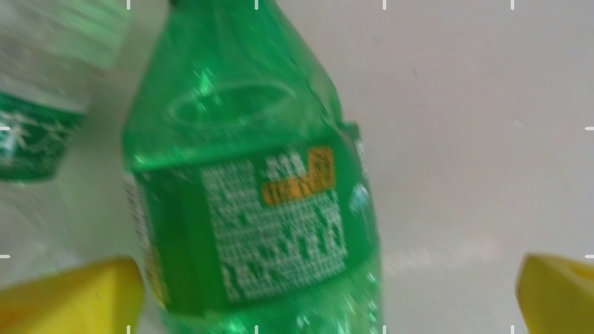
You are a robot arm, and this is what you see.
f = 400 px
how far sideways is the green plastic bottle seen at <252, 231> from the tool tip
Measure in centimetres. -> 1.5 to the left
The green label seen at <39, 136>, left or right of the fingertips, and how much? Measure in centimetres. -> 6.7 to the left
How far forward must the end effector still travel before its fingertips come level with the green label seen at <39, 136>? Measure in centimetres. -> 1.0
